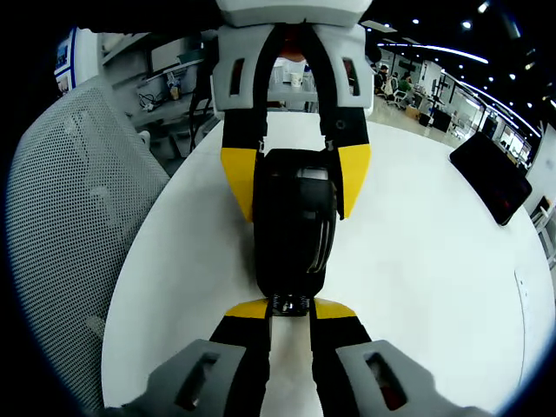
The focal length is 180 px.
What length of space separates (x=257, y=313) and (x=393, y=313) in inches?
4.43

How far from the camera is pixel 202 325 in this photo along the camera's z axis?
0.357 ft

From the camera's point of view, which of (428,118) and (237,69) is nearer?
(237,69)

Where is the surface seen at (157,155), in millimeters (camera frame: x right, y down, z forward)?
(-1134, -506, 1297)

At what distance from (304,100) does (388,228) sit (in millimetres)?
837

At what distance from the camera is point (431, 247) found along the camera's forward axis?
6.22 inches

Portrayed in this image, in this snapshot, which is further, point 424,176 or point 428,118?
point 428,118

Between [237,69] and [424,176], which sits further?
[424,176]

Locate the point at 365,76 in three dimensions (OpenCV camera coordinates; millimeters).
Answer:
(46, -78, 77)

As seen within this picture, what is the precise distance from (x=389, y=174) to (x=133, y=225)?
358 mm

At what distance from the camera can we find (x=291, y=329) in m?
0.112

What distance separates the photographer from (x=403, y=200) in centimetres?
20.6

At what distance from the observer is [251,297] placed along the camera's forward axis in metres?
0.128

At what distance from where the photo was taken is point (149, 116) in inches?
33.04

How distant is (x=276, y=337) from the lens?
108 millimetres

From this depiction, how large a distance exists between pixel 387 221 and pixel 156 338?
0.813 feet

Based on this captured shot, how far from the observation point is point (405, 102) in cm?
331.9
